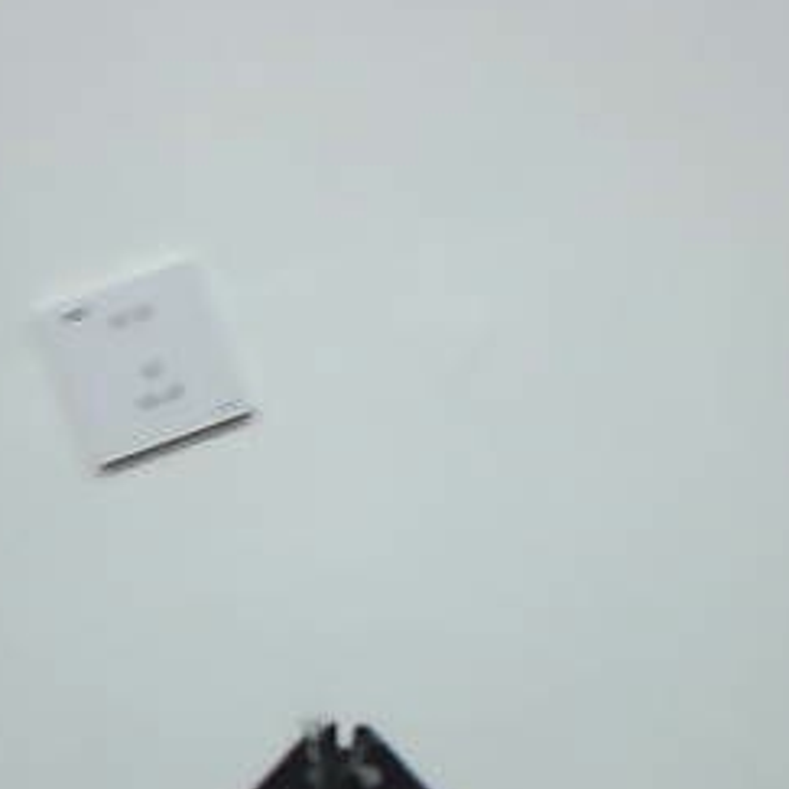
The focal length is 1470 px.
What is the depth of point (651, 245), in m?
0.844
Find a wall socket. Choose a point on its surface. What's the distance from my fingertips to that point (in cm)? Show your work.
Where the fingertips would meet: pixel (338, 776), depth ≈ 13.3 cm
Wall socket: pixel (144, 365), depth ≈ 81.2 cm
Forward = object depth - fingertip depth = 81.2 - 13.3 = 67.9 cm
Right of the fingertips ≈ -10.8 cm
Down from the fingertips ≈ -9.0 cm
Distance = √(forward² + right² + down²) = √(67.9² + (-10.8)² + (-9.0)²) = 69.3 cm
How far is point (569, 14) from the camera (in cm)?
83.9
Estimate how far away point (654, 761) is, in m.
0.848
